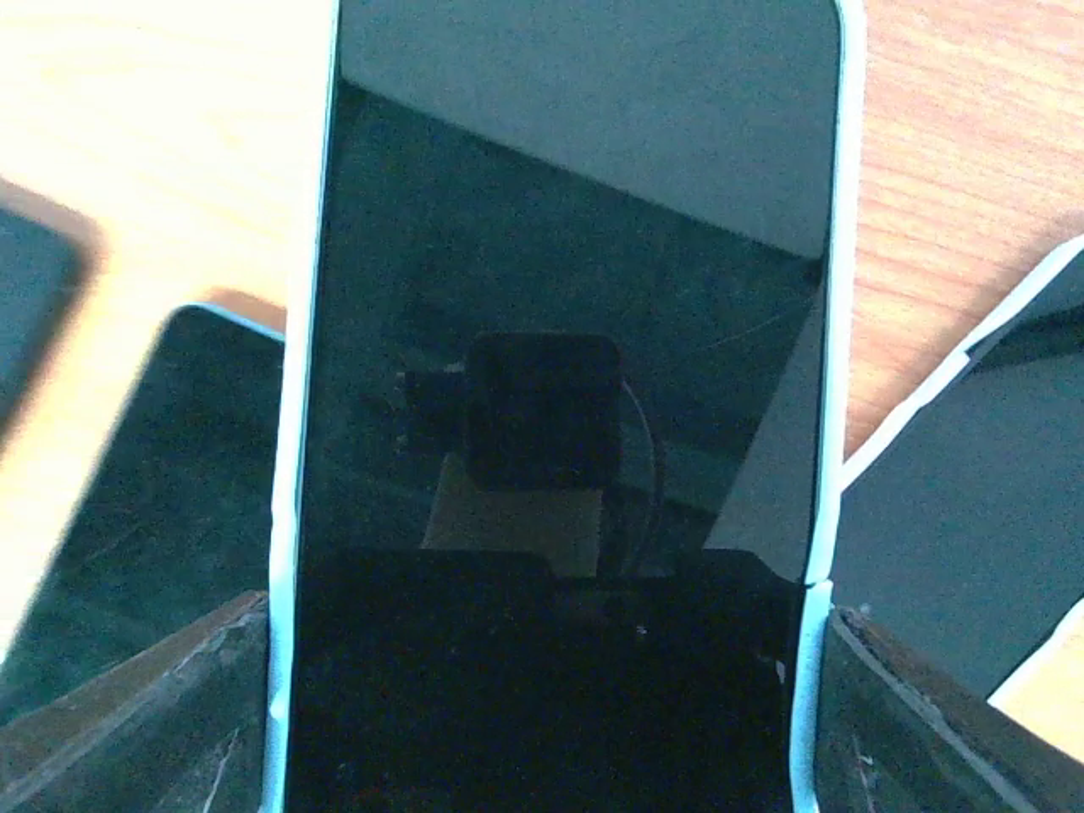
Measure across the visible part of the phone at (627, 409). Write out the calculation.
Real size ≈ 7.7 cm
Edges: (284, 391), (842, 421)
Size in the image = √((842 − 284)² + (421 − 391)²) = 559 px
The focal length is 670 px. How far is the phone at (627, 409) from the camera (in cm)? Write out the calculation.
Depth = focal length × real size ÷ size in the image = 670 × 7.7 ÷ 559 = 9.2 cm
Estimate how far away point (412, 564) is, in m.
0.088
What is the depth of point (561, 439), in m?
0.091
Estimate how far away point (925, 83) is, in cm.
22.3
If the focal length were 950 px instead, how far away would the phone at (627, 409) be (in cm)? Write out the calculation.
Depth = focal length × real size ÷ size in the image = 950 × 7.7 ÷ 559 = 13.1 cm
